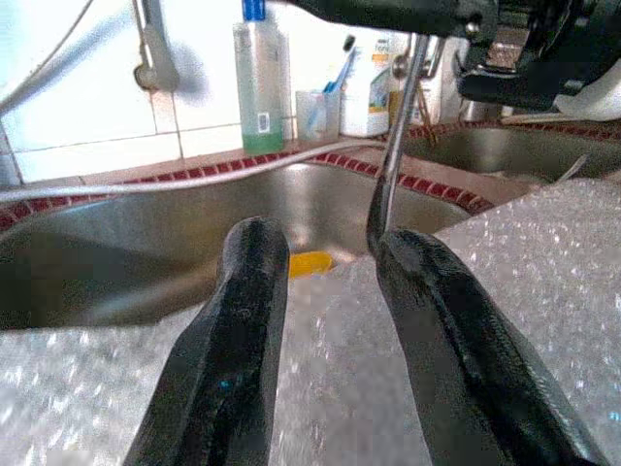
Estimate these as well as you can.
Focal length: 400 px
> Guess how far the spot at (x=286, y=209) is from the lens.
57.9 cm
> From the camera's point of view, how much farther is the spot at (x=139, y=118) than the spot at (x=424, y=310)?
43.7 cm
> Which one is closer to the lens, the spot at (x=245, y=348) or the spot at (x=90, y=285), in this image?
the spot at (x=245, y=348)
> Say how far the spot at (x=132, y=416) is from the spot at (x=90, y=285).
38.6 cm
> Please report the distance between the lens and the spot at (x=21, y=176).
45.5 cm
